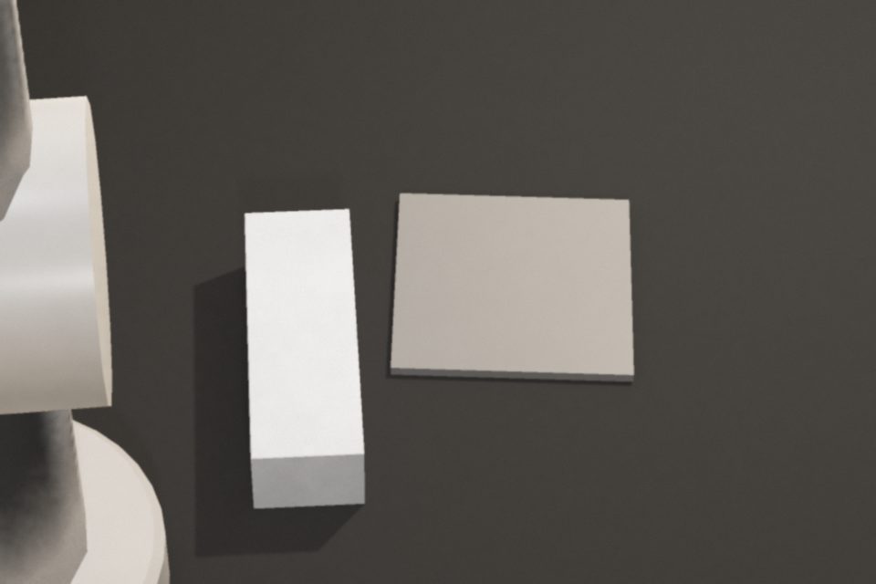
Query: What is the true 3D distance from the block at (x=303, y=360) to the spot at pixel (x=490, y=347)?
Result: 0.090 metres
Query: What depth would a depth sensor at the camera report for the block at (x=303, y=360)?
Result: 1.090 metres
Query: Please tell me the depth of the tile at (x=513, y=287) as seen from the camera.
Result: 1.157 metres
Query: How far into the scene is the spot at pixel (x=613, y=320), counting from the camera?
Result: 1.145 metres
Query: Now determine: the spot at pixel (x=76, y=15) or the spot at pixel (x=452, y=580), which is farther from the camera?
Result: the spot at pixel (x=76, y=15)
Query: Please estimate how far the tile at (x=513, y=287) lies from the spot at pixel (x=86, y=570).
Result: 0.245 metres
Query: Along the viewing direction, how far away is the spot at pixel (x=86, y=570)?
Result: 1.016 metres
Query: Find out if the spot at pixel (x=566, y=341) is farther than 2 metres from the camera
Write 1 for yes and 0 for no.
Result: 0
